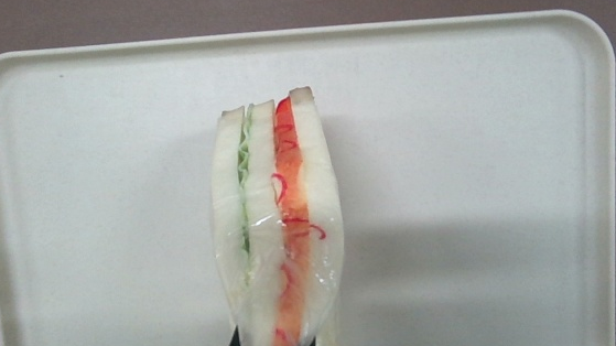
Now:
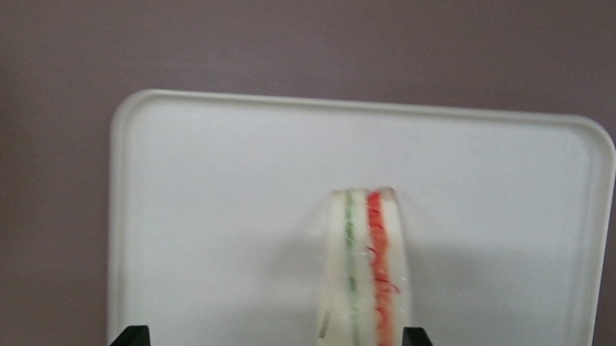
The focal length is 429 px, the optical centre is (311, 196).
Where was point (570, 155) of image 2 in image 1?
[554, 62]
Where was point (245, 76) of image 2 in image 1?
[125, 20]
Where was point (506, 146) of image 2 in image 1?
[470, 61]
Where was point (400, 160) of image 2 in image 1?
[338, 99]
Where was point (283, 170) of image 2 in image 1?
[192, 133]
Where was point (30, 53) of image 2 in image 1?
out of view
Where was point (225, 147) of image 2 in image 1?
[114, 114]
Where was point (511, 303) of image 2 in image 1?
[506, 262]
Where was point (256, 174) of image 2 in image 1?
[159, 143]
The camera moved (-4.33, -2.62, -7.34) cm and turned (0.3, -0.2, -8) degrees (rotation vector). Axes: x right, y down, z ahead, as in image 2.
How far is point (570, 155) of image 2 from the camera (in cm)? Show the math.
In image 1: (554, 62)
Lens distortion: small
Corrected for the turn = (554, 62) rotated by (-0.3, 0.2, 8) degrees = (572, 99)
Disparity in y = 99 - 155 = -56 px
Pixels from centre = 99 - 196 = -97 px
Depth = (focal length * move down - pixels from centre * move ahead) / disparity = (429 * (-2.62) - (-97) * (-7.34)) / (-56) = (-1123.98 - 711.98) / (-56) = -1835.96 / (-56) = 32.8 cm
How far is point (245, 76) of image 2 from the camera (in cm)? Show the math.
In image 1: (125, 20)
Lens distortion: small
Corrected for the turn = (125, 20) rotated by (-0.3, 0.2, 8) degrees = (153, -1)
Disparity in x = 153 - 245 = -92 px
Pixels from centre = 153 - 311 = -158 px
Depth = (focal length * move right - pixels from centre * move ahead) / disparity = (429 * (-4.33) - (-158) * (-7.34)) / (-92) = (-1857.57 - 1159.72) / (-92) = -3017.29 / (-92) = 32.8 cm
